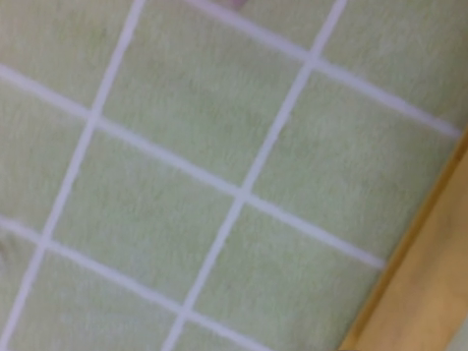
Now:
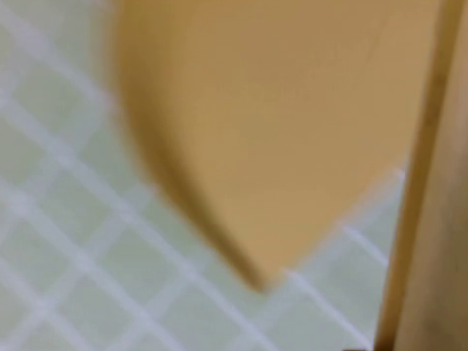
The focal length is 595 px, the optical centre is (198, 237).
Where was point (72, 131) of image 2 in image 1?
out of view
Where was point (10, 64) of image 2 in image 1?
out of view
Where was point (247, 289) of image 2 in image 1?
out of view
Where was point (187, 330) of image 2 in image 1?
out of view
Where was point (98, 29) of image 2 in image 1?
out of view
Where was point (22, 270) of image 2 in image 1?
out of view
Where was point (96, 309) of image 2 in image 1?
out of view
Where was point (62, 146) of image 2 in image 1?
out of view
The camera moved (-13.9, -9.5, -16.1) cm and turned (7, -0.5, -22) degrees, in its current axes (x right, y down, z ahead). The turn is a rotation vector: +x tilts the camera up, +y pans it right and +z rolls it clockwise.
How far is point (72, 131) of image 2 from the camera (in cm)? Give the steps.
Same point in image 1: out of view, so can't triangulate
Estimated depth ≈ 36.6 cm
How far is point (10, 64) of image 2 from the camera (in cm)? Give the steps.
Same point in image 1: out of view, so can't triangulate
Estimated depth ≈ 37.0 cm
